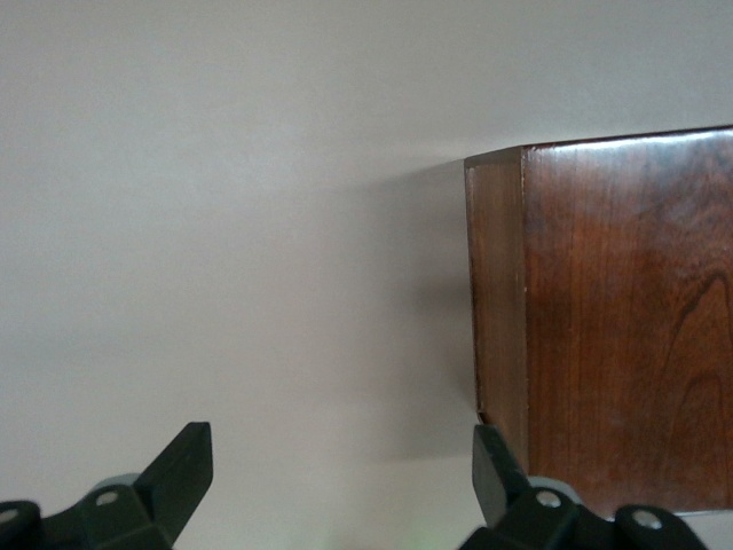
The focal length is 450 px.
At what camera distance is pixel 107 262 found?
57.6 centimetres

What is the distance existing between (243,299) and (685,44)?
62.2 cm

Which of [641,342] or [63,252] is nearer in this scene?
[641,342]

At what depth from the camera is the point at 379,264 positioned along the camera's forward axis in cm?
57.5

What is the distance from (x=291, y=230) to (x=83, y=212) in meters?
0.268

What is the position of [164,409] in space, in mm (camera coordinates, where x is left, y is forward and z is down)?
(289, 620, 182)

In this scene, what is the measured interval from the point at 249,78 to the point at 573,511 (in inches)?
21.78

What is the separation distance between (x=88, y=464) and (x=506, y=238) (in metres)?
0.657

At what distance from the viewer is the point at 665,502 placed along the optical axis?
405 millimetres

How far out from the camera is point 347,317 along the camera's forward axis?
591 millimetres

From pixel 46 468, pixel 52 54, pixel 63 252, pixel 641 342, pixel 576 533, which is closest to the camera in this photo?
pixel 576 533

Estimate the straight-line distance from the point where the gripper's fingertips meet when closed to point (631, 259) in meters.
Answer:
0.304

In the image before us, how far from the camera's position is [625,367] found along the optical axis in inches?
14.83

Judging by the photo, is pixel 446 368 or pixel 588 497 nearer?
pixel 588 497

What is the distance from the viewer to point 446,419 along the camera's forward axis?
0.622 meters

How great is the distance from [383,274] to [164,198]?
294 mm

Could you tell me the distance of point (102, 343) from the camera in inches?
23.58

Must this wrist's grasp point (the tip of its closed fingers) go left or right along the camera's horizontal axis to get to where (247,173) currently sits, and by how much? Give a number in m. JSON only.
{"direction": "left", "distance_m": 0.142}

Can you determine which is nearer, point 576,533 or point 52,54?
point 576,533

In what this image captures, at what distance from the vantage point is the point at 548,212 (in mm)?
349

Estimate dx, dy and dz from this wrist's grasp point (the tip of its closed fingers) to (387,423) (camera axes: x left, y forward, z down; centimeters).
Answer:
(-3.5, 45.8, 13.9)

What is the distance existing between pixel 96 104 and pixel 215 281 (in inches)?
10.06

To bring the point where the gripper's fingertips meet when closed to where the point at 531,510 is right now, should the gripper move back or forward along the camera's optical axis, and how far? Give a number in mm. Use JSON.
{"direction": "back", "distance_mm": 61}

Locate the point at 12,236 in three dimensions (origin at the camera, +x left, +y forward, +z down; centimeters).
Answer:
(46.3, 56.9, -5.6)

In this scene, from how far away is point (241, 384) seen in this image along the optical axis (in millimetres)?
611

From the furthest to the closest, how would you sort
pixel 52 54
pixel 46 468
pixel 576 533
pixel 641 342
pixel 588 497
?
pixel 46 468, pixel 52 54, pixel 588 497, pixel 641 342, pixel 576 533

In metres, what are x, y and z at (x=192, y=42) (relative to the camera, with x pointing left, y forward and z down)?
(0.209, 0.520, -0.280)
